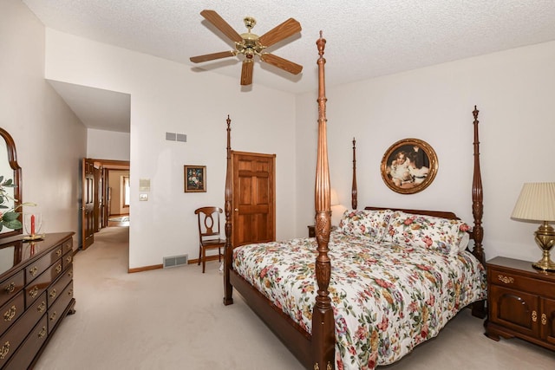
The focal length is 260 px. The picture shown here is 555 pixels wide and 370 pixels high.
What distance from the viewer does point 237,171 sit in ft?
16.6

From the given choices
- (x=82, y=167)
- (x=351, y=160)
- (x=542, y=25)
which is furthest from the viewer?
(x=82, y=167)

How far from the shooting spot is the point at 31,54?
3.14 m

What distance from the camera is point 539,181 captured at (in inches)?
108

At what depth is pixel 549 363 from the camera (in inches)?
80.0

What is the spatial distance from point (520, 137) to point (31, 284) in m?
4.71

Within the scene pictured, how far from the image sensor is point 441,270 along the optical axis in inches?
90.3

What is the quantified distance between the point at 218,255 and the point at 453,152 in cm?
403

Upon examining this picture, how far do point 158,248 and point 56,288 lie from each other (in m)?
1.91

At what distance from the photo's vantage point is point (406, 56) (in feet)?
11.5

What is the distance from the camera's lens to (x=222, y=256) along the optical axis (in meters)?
4.79

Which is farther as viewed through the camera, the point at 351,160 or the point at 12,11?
the point at 351,160

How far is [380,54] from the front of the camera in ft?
11.6

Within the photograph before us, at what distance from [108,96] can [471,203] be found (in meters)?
5.41

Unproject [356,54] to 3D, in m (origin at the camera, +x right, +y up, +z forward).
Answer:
(1.09, 1.80, 3.59)

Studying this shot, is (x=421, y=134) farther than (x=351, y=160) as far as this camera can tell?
No

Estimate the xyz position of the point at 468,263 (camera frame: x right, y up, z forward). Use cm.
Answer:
(193, -80, 263)

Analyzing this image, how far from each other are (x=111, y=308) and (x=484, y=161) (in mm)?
4614

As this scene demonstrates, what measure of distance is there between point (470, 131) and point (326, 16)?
221 centimetres

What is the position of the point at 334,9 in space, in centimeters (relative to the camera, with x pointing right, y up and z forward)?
(60, 185, 274)

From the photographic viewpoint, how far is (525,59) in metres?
2.88

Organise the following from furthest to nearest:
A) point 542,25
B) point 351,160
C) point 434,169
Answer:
point 351,160 > point 434,169 > point 542,25

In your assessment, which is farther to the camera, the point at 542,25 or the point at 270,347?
the point at 542,25
